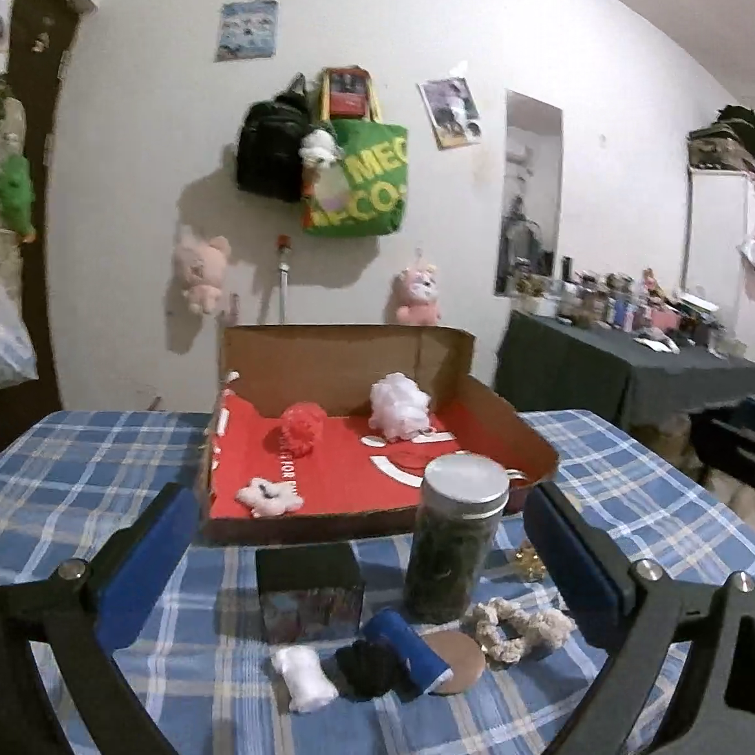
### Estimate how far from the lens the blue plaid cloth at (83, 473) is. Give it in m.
0.384 meters

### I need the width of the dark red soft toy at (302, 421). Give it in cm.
5.1 centimeters

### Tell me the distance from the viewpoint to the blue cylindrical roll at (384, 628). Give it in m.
0.236 meters

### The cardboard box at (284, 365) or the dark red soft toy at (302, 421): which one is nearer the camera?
the dark red soft toy

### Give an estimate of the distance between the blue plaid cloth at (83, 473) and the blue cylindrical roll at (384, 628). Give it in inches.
15.1 inches

